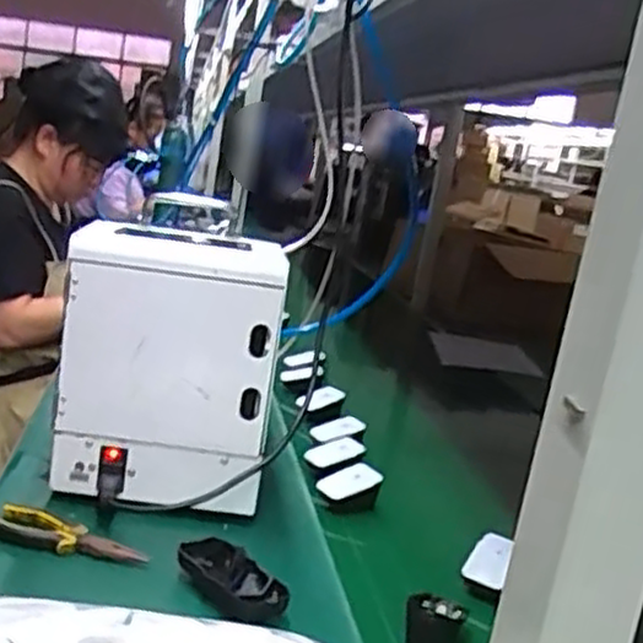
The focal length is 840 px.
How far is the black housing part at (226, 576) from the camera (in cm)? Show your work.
Opposite edges: (182, 542), (274, 622)
Actual span ≈ 10.5 cm
Span in the image = sqrt((274 - 182)^2 + (622 - 542)^2) = 122 px
Depth = focal length * actual span / span in the image = 840 * 10.5 / 122 = 72.3 cm
